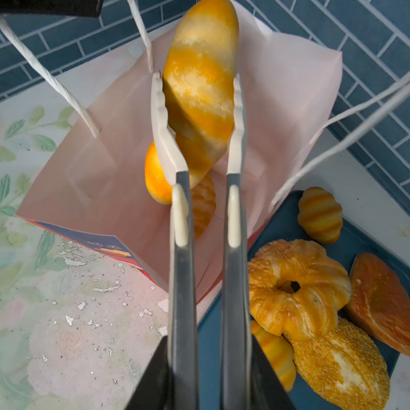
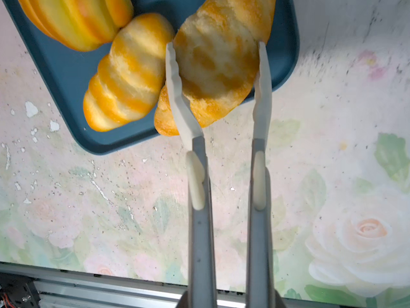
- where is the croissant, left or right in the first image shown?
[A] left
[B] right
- [B] right
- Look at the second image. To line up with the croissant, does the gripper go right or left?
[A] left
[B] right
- [A] left
